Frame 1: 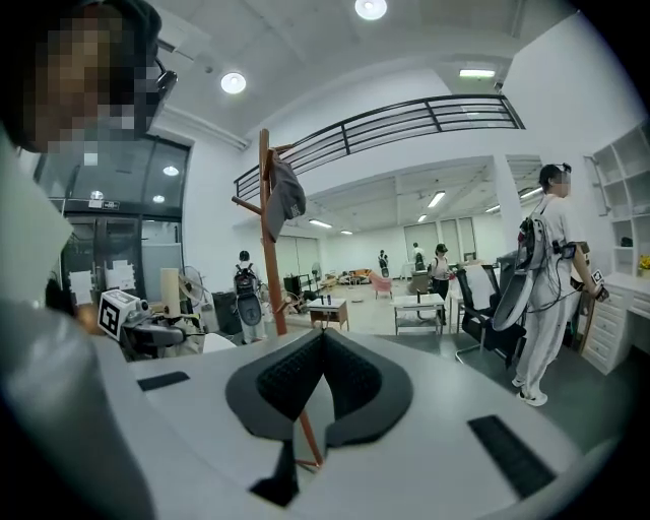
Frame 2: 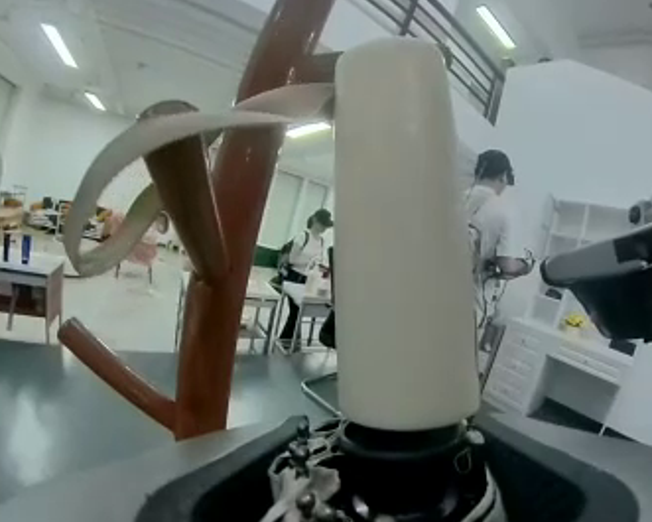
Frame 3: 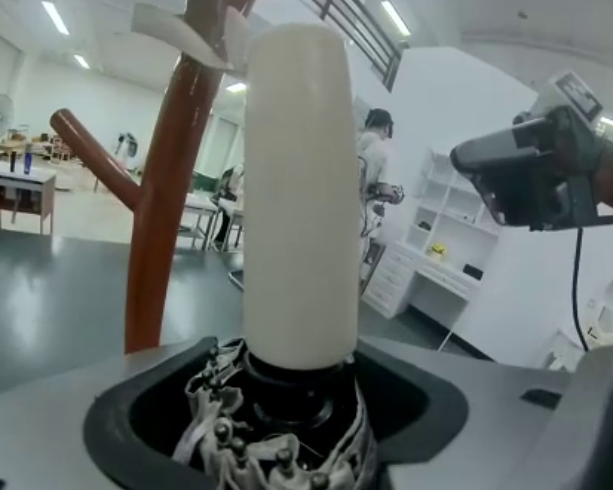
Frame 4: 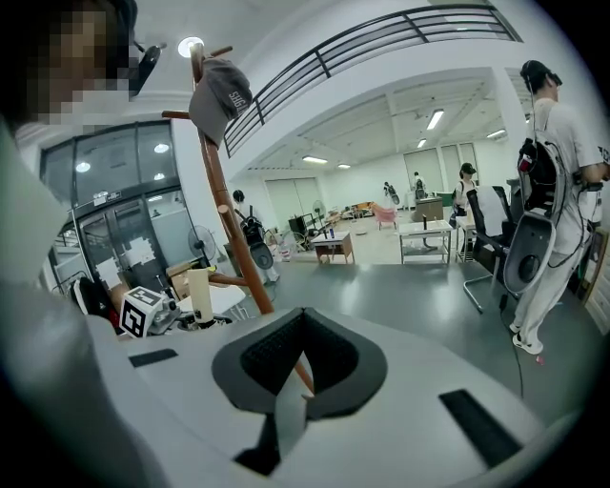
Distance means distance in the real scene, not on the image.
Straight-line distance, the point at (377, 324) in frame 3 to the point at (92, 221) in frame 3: 3.40 m.
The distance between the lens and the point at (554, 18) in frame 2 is 3.12 m.
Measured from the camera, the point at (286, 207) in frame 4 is 5.05 m away.
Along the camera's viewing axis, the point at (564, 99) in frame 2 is 2.22 m out.
